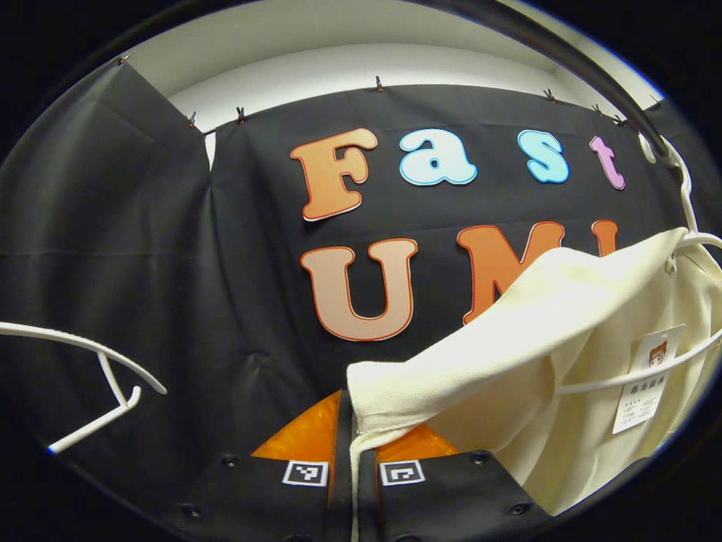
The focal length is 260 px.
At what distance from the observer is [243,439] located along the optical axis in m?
0.566

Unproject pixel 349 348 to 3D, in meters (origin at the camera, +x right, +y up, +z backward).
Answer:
(-0.037, -0.275, -0.761)

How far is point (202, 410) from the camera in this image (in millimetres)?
493

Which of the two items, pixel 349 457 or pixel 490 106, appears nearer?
pixel 349 457

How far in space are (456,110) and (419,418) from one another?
1.029 m

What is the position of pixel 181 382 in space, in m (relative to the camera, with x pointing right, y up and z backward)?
(-0.452, -0.315, -0.464)

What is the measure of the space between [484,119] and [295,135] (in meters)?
0.703

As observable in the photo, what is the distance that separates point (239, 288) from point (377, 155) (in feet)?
2.233

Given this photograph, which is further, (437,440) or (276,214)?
(276,214)

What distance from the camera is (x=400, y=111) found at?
2.489 feet

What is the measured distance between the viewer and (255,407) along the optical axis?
0.677 metres

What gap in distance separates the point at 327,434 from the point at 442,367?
6.2 cm

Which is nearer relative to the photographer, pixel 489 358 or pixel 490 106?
pixel 489 358

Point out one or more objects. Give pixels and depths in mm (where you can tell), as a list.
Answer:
- black rail (561, 53)
- cream garment (545, 344): 96 mm
- empty white hanger (80, 339)

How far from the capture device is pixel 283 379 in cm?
77.7

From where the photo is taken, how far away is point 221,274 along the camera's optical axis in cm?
76.7

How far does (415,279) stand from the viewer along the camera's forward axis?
0.723 metres

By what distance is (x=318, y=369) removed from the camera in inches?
31.21
